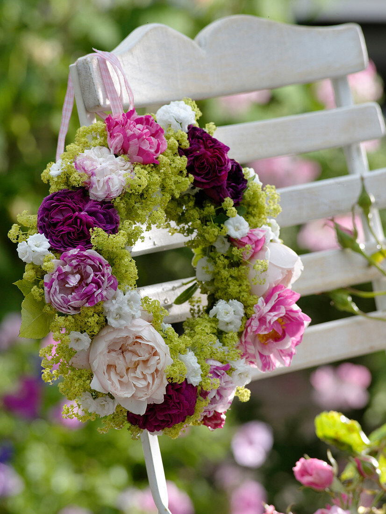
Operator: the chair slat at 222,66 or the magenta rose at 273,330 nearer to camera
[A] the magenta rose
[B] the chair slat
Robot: A
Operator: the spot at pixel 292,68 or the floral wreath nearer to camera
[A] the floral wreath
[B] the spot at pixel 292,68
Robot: A
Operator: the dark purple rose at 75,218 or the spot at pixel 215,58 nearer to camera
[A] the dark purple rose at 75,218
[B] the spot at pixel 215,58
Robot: A
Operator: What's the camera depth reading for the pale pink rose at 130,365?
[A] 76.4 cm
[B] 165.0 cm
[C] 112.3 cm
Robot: A
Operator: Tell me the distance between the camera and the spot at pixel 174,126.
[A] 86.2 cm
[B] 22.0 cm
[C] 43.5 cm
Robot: A
